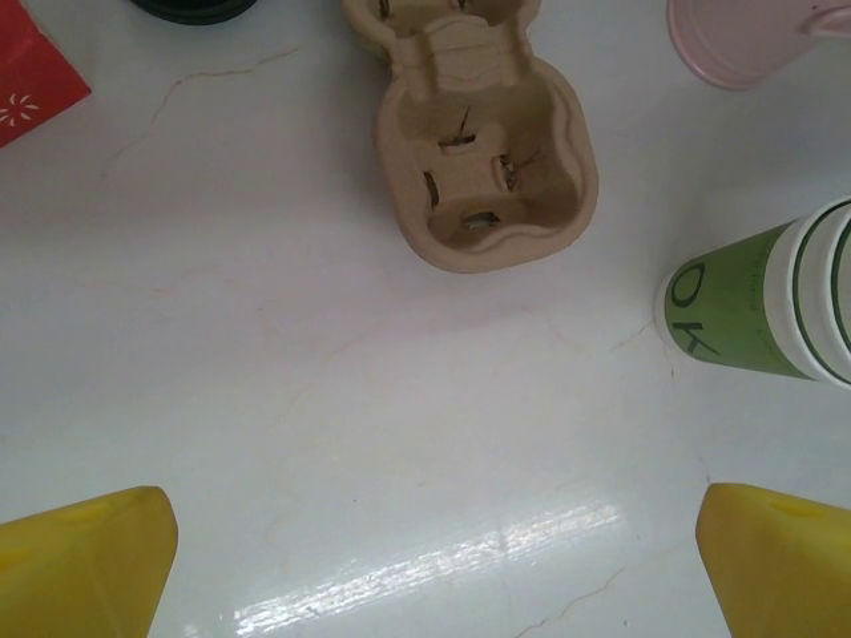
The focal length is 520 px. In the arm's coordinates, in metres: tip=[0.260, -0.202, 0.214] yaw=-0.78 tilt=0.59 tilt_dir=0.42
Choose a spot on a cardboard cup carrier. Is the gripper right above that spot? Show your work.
Cardboard cup carrier: pixel (479, 148)
Going straight down, the gripper lands at: (348, 417)
Error right in the image ≈ 0.073 m
Error up in the image ≈ 0.151 m
Image right, in the arm's axes = (cos(yaw), sin(yaw)) = (cos(-0.78), sin(-0.78)) = (0.711, -0.703)
Image up, in the arm's axes = (-sin(yaw), cos(yaw)) = (0.703, 0.711)
Move = error right * image right + error up * image up = 0.073 * (0.711, -0.703) + 0.151 * (0.703, 0.711) = (0.158, 0.056) m
New position = tip + move = (0.260, -0.202) + (0.158, 0.056) = (0.418, -0.146) m
Length of the move = sqrt(0.158^2 + 0.056^2) = 0.168 m
Lined up (within 0.02 m)? 0.168 >= 0.02, so no
